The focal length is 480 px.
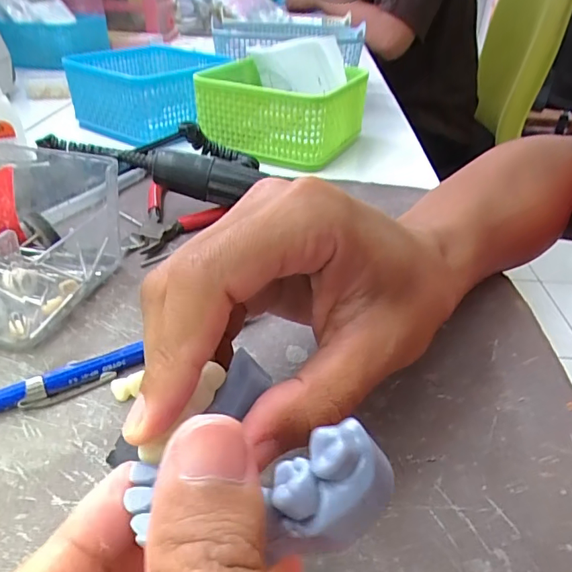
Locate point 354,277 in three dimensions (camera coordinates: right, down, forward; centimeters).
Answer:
(2.1, -0.3, 15.2)

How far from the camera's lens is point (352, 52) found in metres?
0.506

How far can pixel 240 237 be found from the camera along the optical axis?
0.425 feet

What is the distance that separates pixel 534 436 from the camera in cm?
19.2

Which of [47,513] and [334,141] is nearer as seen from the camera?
[47,513]

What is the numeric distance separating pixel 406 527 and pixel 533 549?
40 mm

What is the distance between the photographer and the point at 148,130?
0.434 meters

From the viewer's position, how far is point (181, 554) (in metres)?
0.079

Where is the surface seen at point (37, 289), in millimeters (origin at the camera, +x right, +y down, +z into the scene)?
(-129, 2, 250)

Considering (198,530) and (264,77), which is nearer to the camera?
(198,530)

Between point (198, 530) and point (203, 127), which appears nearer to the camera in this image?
point (198, 530)

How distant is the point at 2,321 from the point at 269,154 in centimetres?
27.0

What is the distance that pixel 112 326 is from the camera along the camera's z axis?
0.239 m

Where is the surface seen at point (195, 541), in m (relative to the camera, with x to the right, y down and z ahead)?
(-0.015, 0.042, 0.080)

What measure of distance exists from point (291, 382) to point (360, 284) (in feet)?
0.125

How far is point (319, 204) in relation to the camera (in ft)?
0.464

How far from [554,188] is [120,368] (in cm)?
28.0

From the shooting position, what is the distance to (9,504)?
16.2cm

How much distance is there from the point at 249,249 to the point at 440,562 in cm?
11.5

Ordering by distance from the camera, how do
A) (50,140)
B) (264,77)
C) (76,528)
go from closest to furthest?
(76,528) → (50,140) → (264,77)

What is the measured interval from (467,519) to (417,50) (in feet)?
3.427

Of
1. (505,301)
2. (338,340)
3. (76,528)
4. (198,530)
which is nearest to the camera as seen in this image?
(198,530)

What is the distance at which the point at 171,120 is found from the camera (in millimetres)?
452
